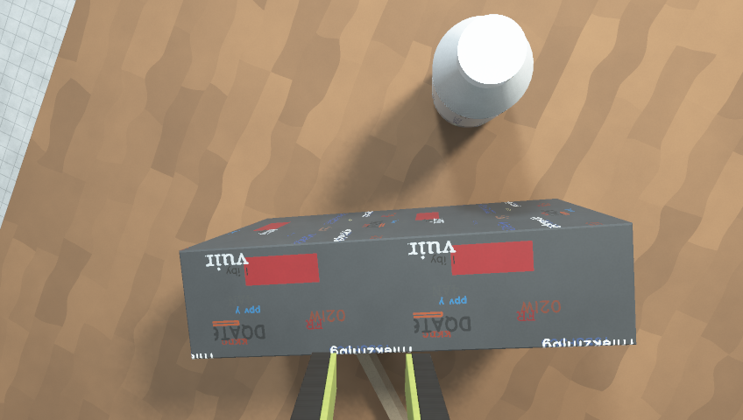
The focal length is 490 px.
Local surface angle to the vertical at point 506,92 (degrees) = 26
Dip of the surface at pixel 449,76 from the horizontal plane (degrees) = 64
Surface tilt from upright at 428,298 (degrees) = 90
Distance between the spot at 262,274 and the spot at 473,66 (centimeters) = 14
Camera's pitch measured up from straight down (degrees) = 9
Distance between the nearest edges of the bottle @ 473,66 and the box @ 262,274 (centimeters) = 6
